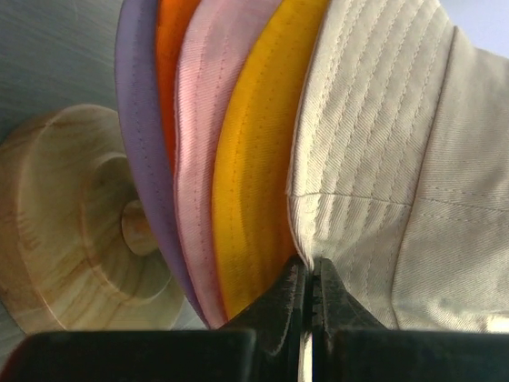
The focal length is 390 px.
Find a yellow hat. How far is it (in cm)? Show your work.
Position in the image: (250, 223)
Endpoints: (217, 151), (289, 161)
Apparent size = sqrt((289 - 217)**2 + (161 - 151)**2) = 73 px
Physical size ~ 2.6 cm
Depth = focal length * physical size / apparent size = 390 * 2.6 / 73 = 13.9 cm
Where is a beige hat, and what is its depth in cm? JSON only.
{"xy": [459, 172], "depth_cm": 16.3}
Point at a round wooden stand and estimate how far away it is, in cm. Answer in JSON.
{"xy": [79, 272], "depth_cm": 19.8}
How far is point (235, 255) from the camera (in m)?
0.138
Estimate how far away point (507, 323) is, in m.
0.186
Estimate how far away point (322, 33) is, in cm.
14.2
